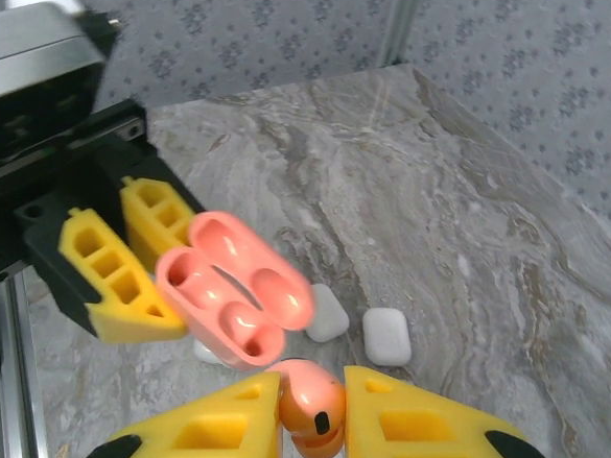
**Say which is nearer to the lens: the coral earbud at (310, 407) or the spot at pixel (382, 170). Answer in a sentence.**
Depth-wise, of the coral earbud at (310, 407) and the spot at pixel (382, 170), the nearer is the coral earbud at (310, 407).

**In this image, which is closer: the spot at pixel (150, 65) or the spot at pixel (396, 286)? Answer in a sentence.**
Of the spot at pixel (150, 65) and the spot at pixel (396, 286), the camera is closer to the spot at pixel (396, 286).

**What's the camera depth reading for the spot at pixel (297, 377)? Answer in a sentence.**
The spot at pixel (297, 377) has a depth from the camera of 3 inches.

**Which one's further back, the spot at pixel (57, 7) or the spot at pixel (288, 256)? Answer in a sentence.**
Given the spot at pixel (57, 7) and the spot at pixel (288, 256), the farther one from the lens is the spot at pixel (288, 256).

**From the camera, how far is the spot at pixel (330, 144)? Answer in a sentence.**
The depth of the spot at pixel (330, 144) is 24 inches.

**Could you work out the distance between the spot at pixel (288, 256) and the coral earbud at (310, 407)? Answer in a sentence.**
Between the spot at pixel (288, 256) and the coral earbud at (310, 407), the distance is 15 inches.

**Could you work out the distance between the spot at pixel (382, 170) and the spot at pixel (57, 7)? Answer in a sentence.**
The distance from the spot at pixel (382, 170) to the spot at pixel (57, 7) is 20 inches.

